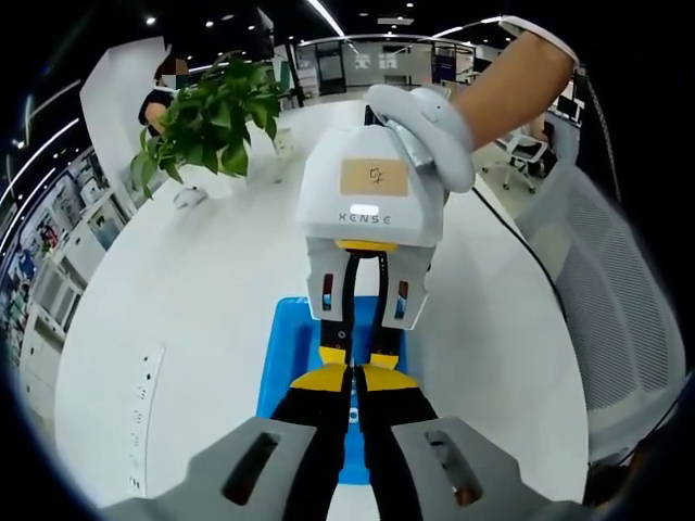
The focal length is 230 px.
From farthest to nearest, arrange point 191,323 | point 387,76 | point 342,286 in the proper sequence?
point 387,76, point 191,323, point 342,286

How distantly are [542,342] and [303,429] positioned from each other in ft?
0.967

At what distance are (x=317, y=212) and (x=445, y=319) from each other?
21.7 centimetres

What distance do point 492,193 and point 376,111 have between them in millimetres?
432

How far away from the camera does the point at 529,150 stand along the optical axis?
139.1 cm

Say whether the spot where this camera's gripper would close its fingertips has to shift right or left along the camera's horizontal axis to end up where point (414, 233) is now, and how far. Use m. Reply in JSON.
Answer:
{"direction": "right", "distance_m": 0.020}

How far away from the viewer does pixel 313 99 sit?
4447 millimetres

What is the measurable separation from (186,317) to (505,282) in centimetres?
46.7

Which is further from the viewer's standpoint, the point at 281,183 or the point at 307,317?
the point at 281,183

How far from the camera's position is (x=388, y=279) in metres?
0.154

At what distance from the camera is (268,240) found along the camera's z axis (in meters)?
0.369

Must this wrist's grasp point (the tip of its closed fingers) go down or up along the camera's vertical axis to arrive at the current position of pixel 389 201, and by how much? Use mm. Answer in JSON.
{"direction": "up", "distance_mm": 81}

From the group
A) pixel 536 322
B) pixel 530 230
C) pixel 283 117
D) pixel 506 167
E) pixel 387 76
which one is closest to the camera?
pixel 536 322

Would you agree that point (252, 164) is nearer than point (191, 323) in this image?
No

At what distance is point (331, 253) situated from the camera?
15.4 centimetres

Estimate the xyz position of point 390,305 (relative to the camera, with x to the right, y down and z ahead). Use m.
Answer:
(0.026, 0.030, 0.155)

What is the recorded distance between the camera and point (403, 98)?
0.076 m

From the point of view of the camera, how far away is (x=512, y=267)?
0.281m

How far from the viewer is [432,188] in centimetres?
10.0

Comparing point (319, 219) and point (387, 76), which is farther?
point (387, 76)

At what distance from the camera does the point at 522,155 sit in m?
1.423

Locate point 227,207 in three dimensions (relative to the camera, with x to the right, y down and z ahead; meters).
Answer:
(-0.290, -0.125, 0.464)

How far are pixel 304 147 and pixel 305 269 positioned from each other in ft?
1.703

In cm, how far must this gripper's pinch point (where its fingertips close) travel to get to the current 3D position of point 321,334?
5.5

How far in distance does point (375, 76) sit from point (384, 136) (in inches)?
239.78

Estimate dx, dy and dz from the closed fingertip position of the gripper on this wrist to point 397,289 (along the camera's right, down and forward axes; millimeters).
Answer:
(27, -40, 38)

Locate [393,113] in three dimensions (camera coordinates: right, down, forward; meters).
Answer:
(0.017, -0.063, 0.081)
